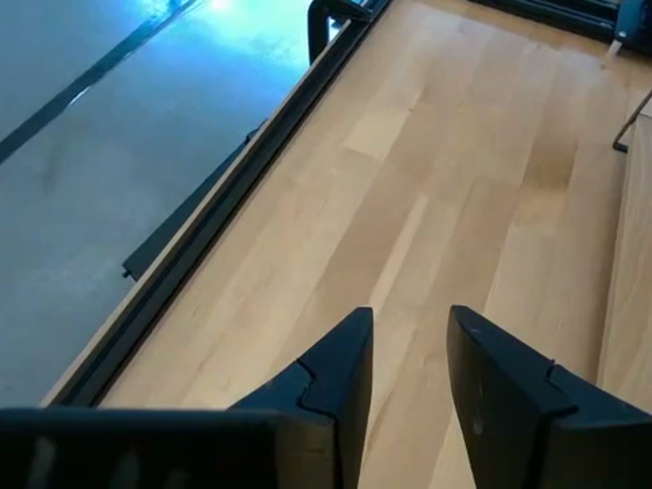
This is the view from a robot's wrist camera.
<question>what depth is the spot at [326, 344] at
Answer in mm. A rough figure will do. Spell it out.</question>
<answer>Eighty-one millimetres.</answer>
<question>what depth is the spot at [349, 298] at
Answer in mm. A rough figure will do. Spell it out.</question>
<answer>Three hundred seventy-nine millimetres.</answer>
<question>what depth is the spot at [273, 287] at
Answer in mm. A rough figure will do. Spell it out.</question>
<answer>Three hundred eighty-four millimetres.</answer>
<question>what depth is the spot at [269, 99] at
Answer in mm. A rough figure will do. Spell it out.</question>
<answer>One thousand seven hundred forty-six millimetres.</answer>
